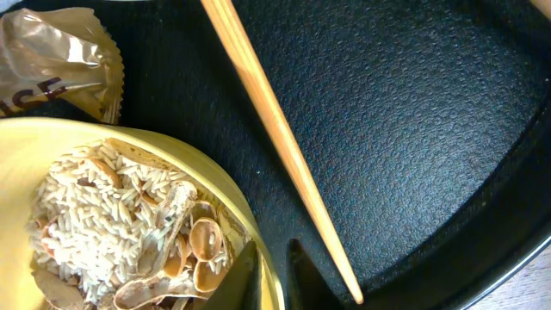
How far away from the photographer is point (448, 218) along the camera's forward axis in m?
0.128

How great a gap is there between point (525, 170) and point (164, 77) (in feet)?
0.513

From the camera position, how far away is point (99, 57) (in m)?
0.094

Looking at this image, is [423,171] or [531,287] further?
[531,287]

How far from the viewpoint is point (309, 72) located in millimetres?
110

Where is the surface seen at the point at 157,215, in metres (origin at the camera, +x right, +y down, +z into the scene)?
(-0.046, 0.023, 0.107)

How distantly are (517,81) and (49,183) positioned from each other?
19.1 centimetres

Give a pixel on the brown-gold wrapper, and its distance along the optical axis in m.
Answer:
[52, 59], 0.090 m

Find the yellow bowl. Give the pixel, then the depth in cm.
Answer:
(25, 164), 10.4 cm

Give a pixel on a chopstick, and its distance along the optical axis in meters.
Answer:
(275,137), 0.100 meters

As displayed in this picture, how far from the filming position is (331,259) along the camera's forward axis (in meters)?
0.133

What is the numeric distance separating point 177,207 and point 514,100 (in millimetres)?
142

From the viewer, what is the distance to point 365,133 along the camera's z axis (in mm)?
117

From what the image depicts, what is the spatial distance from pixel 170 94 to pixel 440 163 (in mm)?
117

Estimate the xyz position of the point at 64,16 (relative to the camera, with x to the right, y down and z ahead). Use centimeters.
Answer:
(-6.8, -4.5, 8.9)

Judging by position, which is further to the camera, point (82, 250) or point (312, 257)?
point (312, 257)

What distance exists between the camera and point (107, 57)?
3.79 inches

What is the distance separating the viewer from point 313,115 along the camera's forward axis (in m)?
0.115

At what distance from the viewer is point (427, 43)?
0.352 ft
